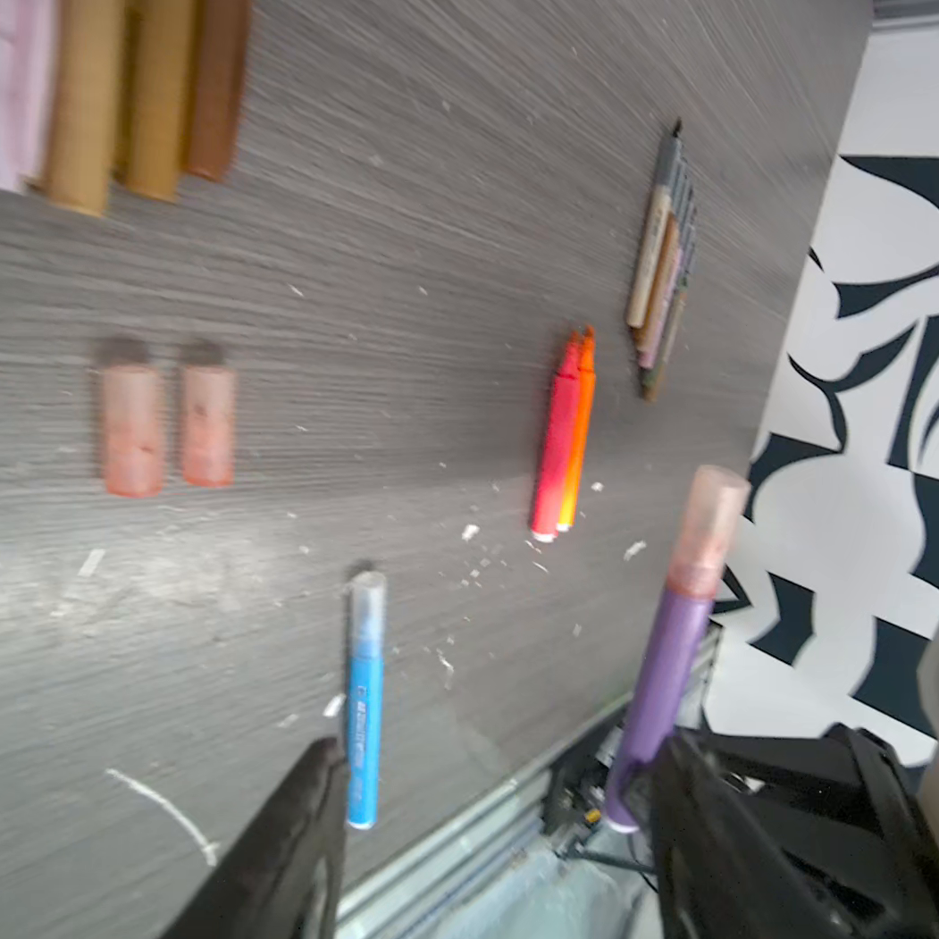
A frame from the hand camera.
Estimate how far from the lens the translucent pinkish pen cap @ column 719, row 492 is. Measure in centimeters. 16.8 cm.
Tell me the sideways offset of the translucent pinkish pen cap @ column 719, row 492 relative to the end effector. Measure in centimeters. Right by 6.5 cm.
